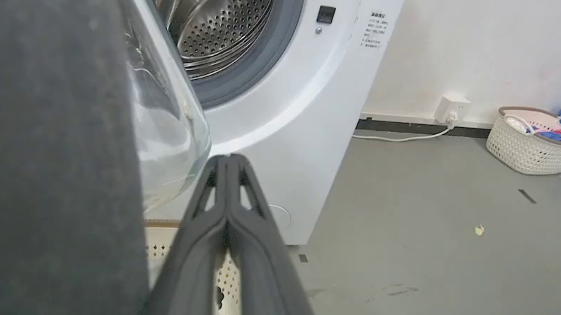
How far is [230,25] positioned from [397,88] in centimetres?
66.9

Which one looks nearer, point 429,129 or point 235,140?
point 235,140

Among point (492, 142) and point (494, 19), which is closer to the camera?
point (494, 19)

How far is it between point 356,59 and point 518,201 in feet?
2.96

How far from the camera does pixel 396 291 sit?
73.3 cm

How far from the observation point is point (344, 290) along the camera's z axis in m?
0.70

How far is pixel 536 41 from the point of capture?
120.7 cm

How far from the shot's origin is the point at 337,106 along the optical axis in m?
0.53

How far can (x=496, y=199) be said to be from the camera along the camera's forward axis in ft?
3.58

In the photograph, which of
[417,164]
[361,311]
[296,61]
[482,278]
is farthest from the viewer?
[417,164]

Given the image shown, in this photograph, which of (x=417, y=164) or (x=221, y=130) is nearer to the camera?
(x=221, y=130)

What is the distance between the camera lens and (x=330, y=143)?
1.885ft

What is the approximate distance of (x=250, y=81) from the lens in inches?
19.56

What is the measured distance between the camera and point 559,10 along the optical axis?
115.8cm

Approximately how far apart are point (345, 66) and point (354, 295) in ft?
1.48

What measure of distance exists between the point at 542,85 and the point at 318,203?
1162 mm

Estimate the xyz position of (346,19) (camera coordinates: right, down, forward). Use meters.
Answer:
(0.088, -0.187, 0.473)

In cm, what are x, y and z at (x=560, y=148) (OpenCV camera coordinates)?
(92.2, -3.0, 121.9)

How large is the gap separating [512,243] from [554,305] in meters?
0.18

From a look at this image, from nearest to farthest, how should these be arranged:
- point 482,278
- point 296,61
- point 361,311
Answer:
point 296,61
point 361,311
point 482,278

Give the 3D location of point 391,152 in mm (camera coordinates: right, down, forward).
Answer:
(362, -15, 1190)

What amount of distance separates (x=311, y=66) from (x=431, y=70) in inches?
32.92

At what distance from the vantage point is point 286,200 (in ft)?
2.08
